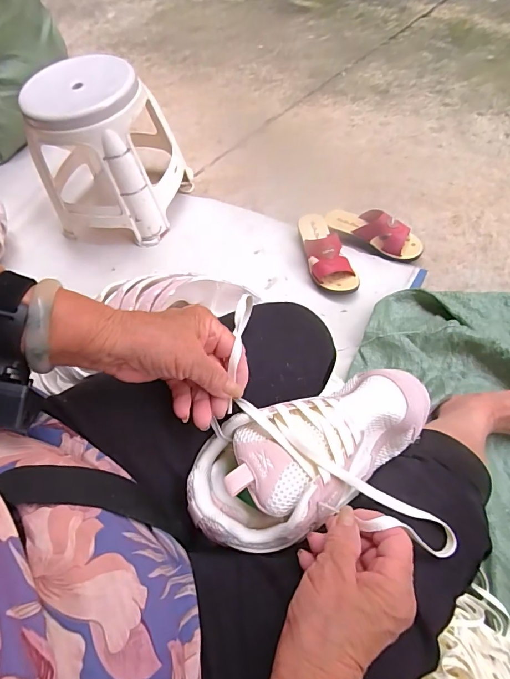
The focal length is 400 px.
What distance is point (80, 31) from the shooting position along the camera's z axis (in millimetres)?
1651

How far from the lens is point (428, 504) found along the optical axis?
331 mm

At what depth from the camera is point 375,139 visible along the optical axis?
44.62 inches

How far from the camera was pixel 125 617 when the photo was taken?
0.733 feet

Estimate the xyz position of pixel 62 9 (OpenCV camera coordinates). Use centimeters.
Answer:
(-86.4, -148.0, 180.3)

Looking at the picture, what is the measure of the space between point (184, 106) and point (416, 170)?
0.78 m

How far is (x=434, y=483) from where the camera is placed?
35.4 centimetres

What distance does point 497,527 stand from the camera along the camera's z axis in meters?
0.58

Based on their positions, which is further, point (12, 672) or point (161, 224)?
point (161, 224)

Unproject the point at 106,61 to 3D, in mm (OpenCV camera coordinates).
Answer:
(-315, -592, 855)

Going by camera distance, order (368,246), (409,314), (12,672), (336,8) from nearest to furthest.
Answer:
(12,672) < (409,314) < (368,246) < (336,8)

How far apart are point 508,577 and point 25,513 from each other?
612mm

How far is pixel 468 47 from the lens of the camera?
1.34 meters

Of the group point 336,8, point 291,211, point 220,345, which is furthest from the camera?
point 336,8

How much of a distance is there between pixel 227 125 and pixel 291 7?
2.740ft

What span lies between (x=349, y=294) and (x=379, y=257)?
4.94 inches

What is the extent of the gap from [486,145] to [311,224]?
56.6 cm

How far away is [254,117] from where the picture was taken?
126.8 cm

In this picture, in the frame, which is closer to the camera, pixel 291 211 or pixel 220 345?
pixel 220 345

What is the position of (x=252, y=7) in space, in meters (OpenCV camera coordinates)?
(-0.011, -1.409, 1.706)

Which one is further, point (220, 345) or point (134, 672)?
point (220, 345)

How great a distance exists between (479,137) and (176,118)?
34.78 inches

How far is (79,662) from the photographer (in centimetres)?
19.8
